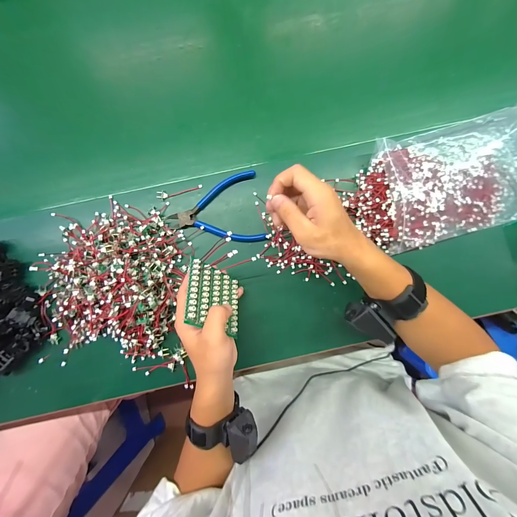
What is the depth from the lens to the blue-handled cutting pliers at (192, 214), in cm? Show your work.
Edge pixels: (167, 217), (267, 239)
Real size across the line of sight ≈ 15.2 cm
Size in the image = √((267 - 167)² + (239 - 217)²) = 102 px
Focal length ≈ 260 px
Distance = focal length × real size / size in the image = 260 × 15.2 / 102 = 38.7 cm
